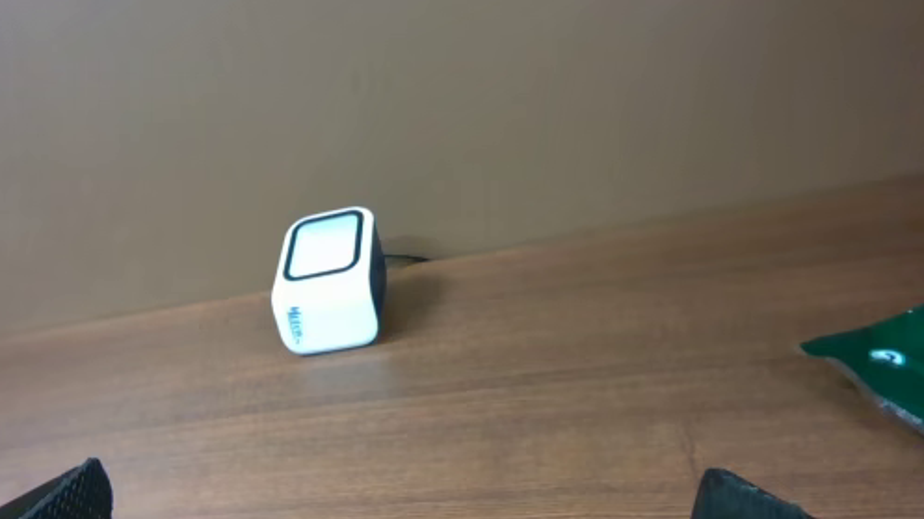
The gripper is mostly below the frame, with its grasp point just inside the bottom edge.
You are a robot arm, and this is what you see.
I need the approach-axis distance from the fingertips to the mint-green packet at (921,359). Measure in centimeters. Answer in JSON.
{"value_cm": 20.8}
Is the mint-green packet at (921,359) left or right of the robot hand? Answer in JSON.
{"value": "right"}
